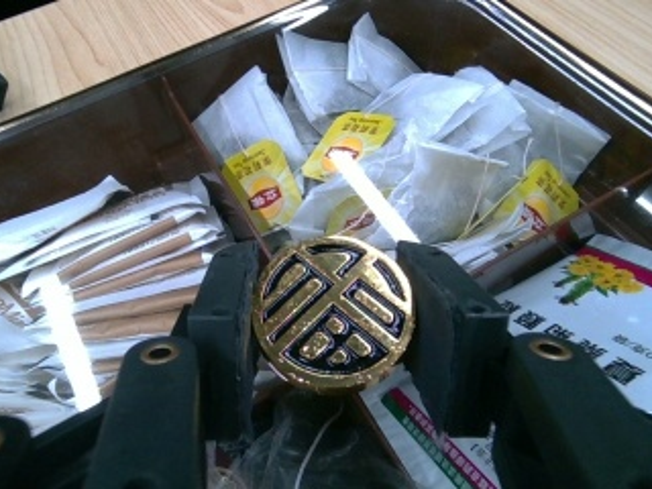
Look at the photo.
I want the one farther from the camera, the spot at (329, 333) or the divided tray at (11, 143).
Looks like the divided tray at (11, 143).
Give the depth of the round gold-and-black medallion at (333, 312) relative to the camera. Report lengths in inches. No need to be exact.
It's about 3 in away.
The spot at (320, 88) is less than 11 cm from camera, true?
No
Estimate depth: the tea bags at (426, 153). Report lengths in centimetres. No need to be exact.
Close to 15 cm.
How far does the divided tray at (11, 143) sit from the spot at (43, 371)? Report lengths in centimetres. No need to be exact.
The distance is about 9 cm.
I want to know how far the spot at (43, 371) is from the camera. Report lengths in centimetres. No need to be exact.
The camera is 11 cm from the spot at (43, 371).
